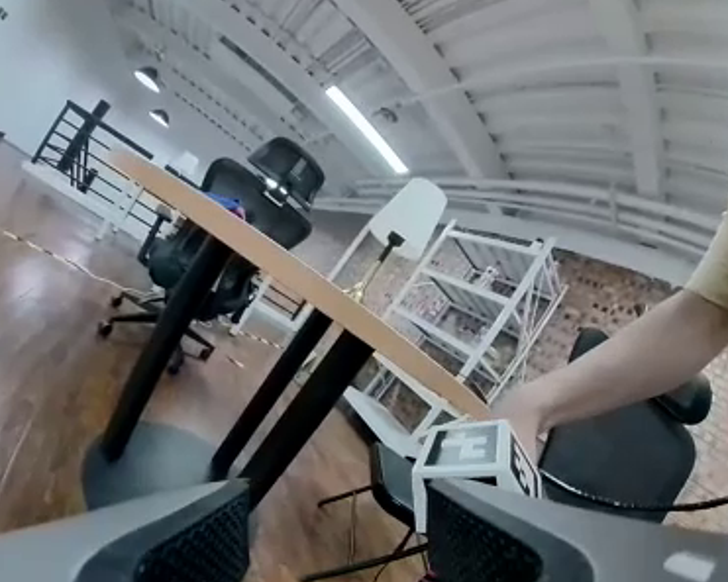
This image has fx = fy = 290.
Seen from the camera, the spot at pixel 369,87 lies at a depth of 313 cm.
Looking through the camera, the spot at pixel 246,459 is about 101 cm away.
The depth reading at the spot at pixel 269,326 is 350 cm.
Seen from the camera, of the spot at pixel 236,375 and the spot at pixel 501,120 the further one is the spot at pixel 501,120.
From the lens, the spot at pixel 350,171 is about 511 cm away.
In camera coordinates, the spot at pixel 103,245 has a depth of 199 cm.
